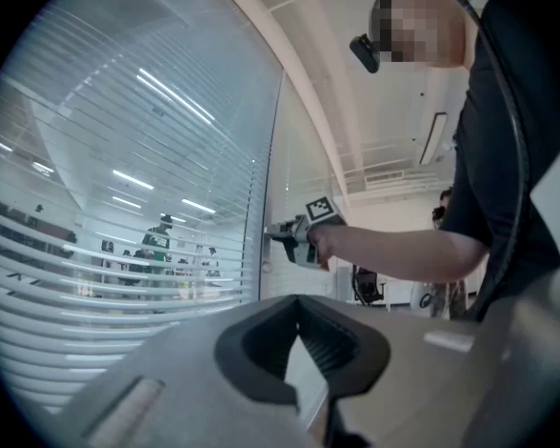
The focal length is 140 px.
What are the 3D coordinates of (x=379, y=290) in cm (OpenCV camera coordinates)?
(194.4, 131.1, 231.9)

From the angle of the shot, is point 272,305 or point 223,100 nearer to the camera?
point 272,305

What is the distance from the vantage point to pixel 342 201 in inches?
83.56

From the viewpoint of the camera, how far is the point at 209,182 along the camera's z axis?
292mm

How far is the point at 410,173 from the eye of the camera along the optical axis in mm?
2351

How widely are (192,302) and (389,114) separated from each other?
10.016 feet

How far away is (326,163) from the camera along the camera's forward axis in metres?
1.398

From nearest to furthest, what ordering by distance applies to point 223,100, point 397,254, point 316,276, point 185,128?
point 397,254 < point 185,128 < point 223,100 < point 316,276

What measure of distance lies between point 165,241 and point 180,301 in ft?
0.358

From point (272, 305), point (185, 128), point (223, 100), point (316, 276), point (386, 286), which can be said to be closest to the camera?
point (272, 305)

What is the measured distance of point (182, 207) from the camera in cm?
23.9

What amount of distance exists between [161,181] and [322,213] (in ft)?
1.031

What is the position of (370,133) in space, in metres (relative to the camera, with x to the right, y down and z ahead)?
(1.606, -1.633, 2.066)

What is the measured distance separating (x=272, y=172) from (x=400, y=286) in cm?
352.4

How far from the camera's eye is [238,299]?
1.043 ft

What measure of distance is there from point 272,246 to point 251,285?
0.447 feet

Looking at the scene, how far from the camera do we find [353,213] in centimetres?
330.1

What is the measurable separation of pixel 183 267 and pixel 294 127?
0.881 metres

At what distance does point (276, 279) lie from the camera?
1.447 feet

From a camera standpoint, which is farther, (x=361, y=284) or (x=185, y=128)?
(x=361, y=284)

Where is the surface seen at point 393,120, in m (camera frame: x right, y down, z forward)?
(1.885, -1.744, 1.684)

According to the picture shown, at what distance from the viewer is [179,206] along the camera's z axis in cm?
23.4

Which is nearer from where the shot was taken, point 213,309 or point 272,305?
point 272,305
